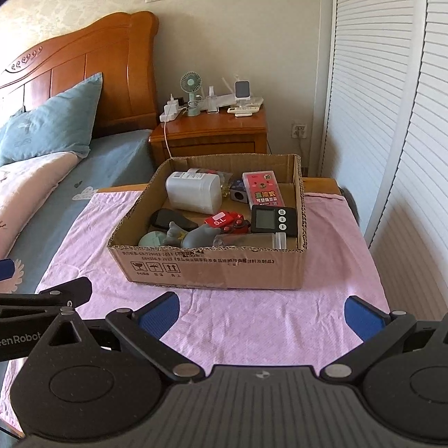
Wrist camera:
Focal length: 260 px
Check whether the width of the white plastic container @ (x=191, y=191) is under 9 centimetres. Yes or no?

Yes

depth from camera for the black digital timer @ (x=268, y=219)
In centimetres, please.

About 37.3 centimetres from the camera.

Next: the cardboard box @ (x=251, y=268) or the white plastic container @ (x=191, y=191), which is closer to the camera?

The cardboard box is closer to the camera.

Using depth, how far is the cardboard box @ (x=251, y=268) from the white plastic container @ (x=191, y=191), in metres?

My estimate is 0.173 metres.

